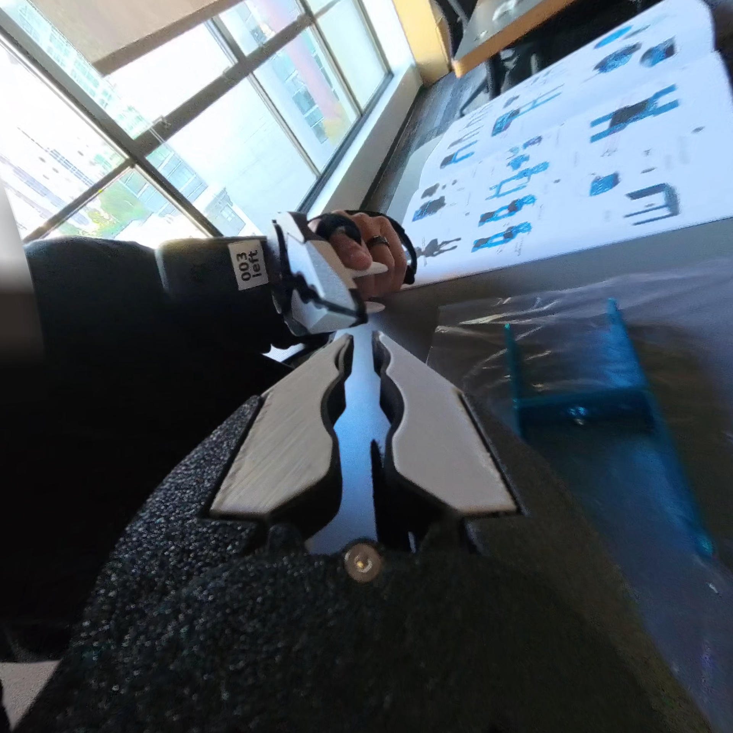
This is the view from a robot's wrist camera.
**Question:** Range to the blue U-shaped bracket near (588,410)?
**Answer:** Roughly 15.7 centimetres

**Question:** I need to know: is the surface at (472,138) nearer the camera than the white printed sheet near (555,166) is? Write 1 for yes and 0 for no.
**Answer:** 0

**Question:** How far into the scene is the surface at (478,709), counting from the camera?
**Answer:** Roughly 3.8 centimetres

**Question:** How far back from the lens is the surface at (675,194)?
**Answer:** Roughly 21.1 centimetres

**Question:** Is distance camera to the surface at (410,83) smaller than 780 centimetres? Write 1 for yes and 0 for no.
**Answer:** 1

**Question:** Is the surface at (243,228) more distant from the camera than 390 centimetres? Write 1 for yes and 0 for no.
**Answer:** 0

